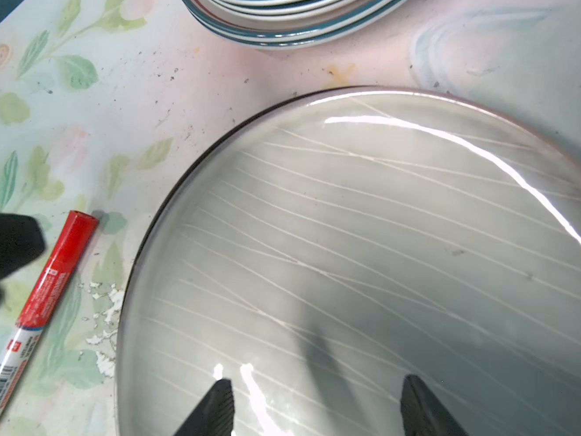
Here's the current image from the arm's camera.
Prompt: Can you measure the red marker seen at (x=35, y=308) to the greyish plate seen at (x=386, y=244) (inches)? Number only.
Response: 8.9

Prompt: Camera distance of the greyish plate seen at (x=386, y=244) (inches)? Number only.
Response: 5.0

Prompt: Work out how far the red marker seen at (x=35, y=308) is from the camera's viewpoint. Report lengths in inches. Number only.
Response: 8.1

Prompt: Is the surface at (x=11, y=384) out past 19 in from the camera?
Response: Nope.

